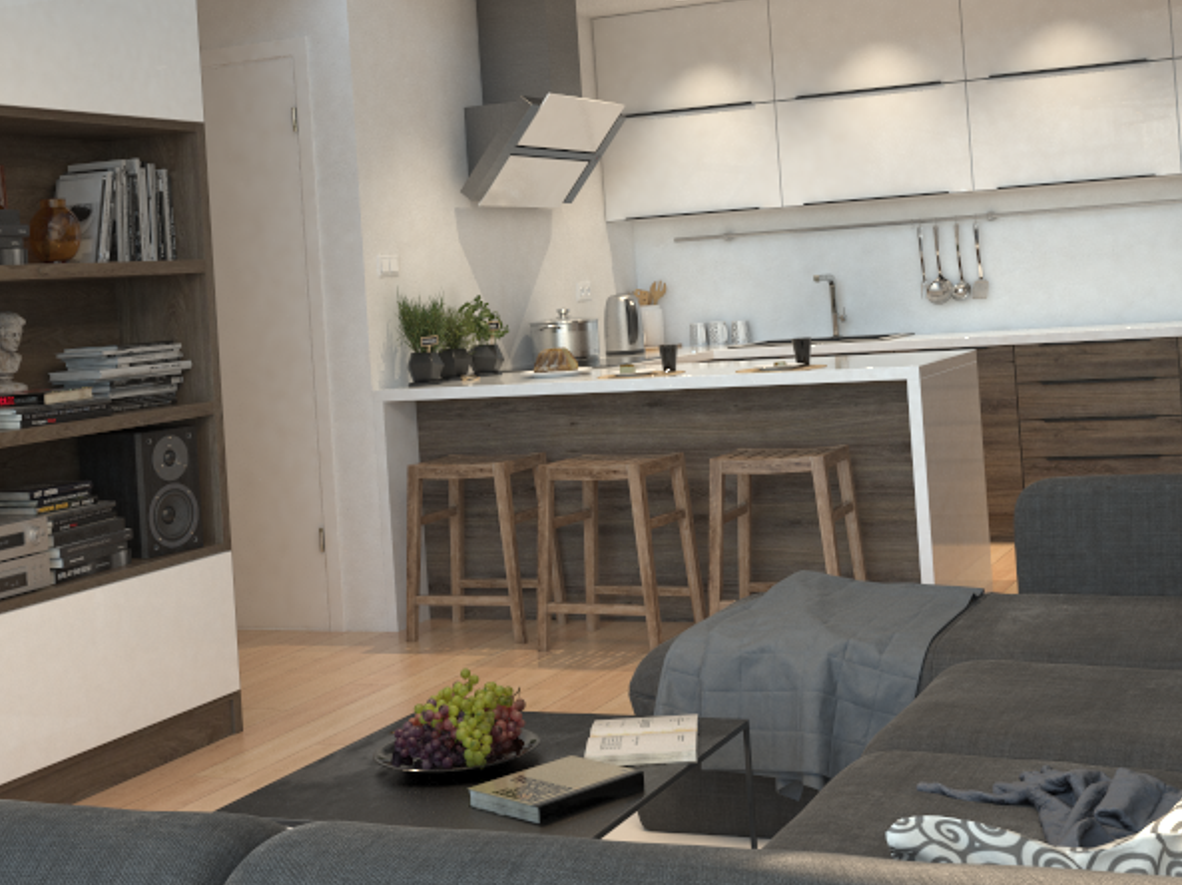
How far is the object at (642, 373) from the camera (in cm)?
606.3
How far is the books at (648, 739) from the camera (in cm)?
317.4
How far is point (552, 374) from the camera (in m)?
6.37
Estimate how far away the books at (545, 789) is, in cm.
287.8
